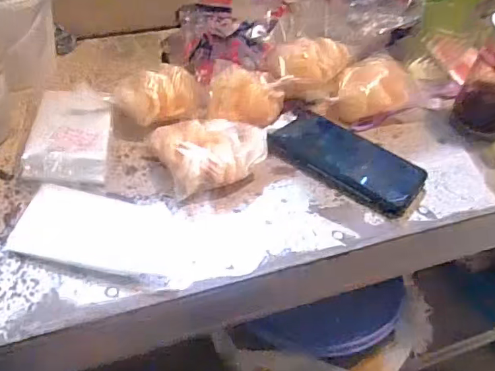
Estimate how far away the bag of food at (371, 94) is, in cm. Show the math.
Edges: (335, 111), (416, 84)
True size ≈ 10.2 cm
Apparent size = √((416 − 335)² + (111 − 84)²) = 85 px
Focal length ≈ 480 px
Distance from the camera = focal length × true size / apparent size = 480 × 10.2 / 85 = 57.6 cm
